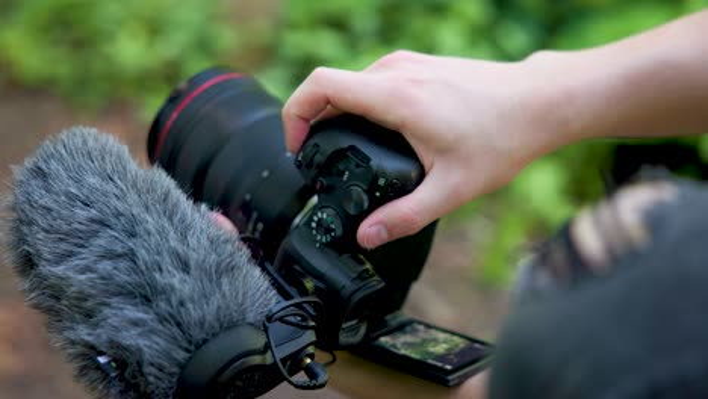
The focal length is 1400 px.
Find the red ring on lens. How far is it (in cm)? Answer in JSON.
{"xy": [186, 103], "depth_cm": 86.1}
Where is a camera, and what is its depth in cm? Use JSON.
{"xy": [312, 216], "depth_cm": 77.9}
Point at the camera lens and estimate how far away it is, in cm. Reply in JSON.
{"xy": [230, 153], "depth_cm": 84.8}
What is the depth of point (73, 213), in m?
0.687
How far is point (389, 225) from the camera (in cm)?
76.2
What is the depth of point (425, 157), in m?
0.777
